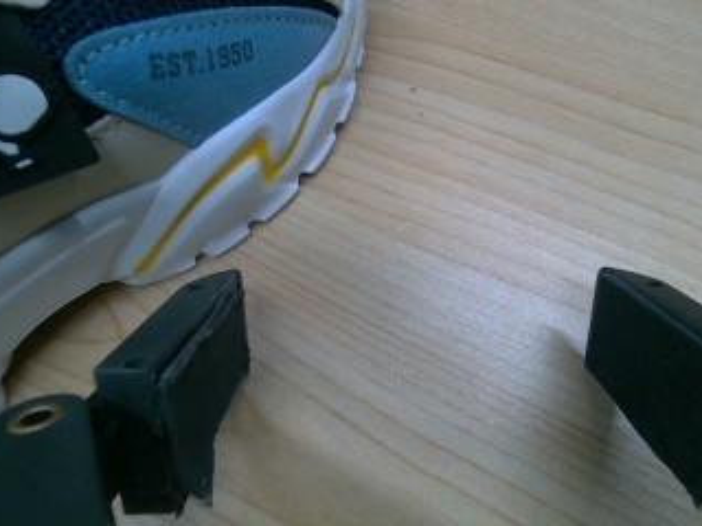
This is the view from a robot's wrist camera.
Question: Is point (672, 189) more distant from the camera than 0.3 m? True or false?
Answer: False

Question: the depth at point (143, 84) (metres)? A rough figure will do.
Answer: 0.09 m

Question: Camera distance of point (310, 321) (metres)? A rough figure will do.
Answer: 0.11 m

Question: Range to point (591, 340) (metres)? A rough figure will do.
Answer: 0.10 m

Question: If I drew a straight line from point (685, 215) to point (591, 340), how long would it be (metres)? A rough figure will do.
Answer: 0.05 m

